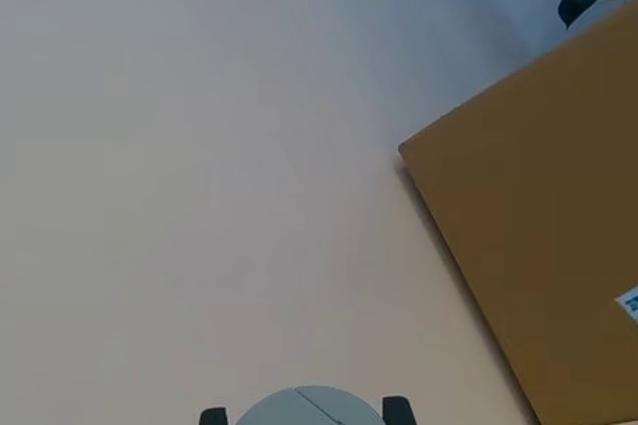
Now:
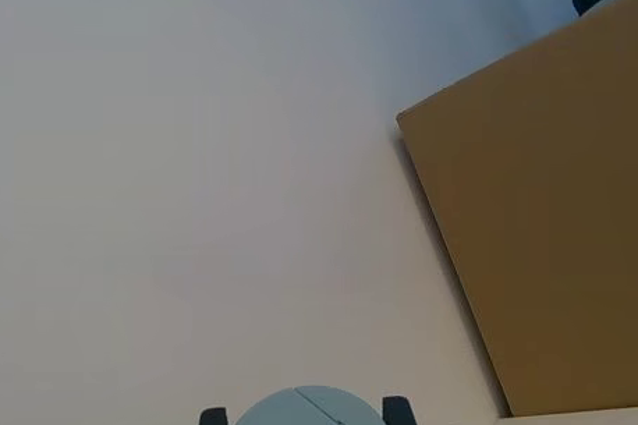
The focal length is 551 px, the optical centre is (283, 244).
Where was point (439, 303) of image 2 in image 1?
[458, 326]
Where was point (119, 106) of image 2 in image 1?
[130, 171]
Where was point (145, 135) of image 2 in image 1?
[158, 196]
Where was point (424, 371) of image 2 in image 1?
[450, 397]
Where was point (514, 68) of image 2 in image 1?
[509, 91]
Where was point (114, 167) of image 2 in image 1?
[131, 231]
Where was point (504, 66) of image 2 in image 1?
[499, 89]
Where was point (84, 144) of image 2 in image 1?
[101, 212]
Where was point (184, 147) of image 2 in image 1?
[196, 202]
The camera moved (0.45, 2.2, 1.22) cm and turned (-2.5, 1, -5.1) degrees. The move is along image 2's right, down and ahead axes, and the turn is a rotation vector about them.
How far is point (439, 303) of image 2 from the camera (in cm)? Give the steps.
Same point in image 1: (458, 326)
Lens distortion: small
Corrected for the turn = (458, 326) rotated by (2.5, -1, 5.1) degrees = (440, 316)
Shift in y = 316 − 303 = 13 px
Pixels from centre = 316 − 244 = 72 px
Depth = (focal length × move down − pixels from centre × move ahead) ÷ shift = (551 × 2.2 − 72 × 1.22) ÷ 13 = (1212.2 − 87.84) ÷ 13 = 1124.36 ÷ 13 = 86.5 cm
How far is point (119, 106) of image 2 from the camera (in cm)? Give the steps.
Same point in image 1: (130, 171)
Lens distortion: small
Corrected for the turn = (130, 171) rotated by (2.5, -1, 5.1) degrees = (127, 132)
Shift in y = 132 − 106 = 26 px
Pixels from centre = 132 − 244 = -112 px
Depth = (focal length × move down − pixels from centre × move ahead) ÷ shift = (551 × 2.2 − (-112) × 1.22) ÷ 26 = (1212.2 − (-136.64)) ÷ 26 = 1348.84 ÷ 26 = 51.9 cm
